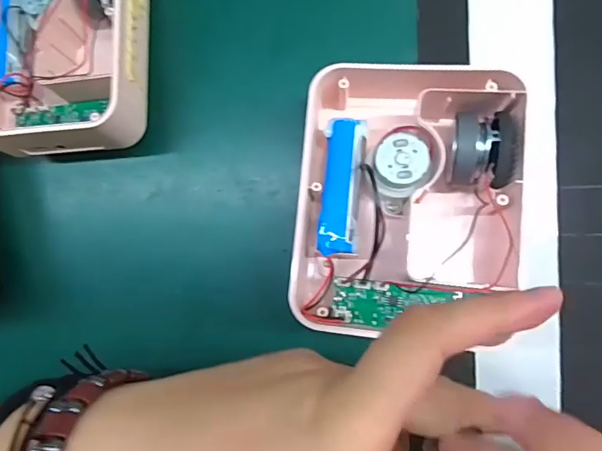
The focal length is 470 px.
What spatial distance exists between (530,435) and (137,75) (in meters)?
0.24

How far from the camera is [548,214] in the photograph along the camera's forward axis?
264 mm

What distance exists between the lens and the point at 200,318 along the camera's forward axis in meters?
0.30

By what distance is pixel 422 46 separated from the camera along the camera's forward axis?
0.27 m

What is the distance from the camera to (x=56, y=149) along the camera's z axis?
25.8 centimetres

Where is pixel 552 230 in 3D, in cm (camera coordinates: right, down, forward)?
(12.8, 0.2, 26.3)

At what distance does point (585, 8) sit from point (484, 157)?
10.8 cm

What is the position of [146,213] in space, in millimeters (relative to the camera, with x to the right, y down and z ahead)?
(-101, -8, 288)

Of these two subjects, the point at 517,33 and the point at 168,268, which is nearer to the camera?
the point at 517,33

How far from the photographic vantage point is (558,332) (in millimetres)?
261

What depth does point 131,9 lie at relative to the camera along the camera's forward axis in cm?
24.7

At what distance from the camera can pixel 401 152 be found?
22.8cm

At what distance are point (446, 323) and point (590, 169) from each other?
0.17 metres

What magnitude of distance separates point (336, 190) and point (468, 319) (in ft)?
0.37

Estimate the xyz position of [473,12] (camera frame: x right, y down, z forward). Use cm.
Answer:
(9.0, -11.5, 26.5)

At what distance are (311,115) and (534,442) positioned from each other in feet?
0.53

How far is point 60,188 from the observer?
29.0 cm

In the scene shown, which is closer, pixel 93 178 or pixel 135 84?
pixel 135 84

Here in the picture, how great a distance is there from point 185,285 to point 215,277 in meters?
0.02

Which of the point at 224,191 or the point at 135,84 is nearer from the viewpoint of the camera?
the point at 135,84

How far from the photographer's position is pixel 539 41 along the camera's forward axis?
26.4 cm
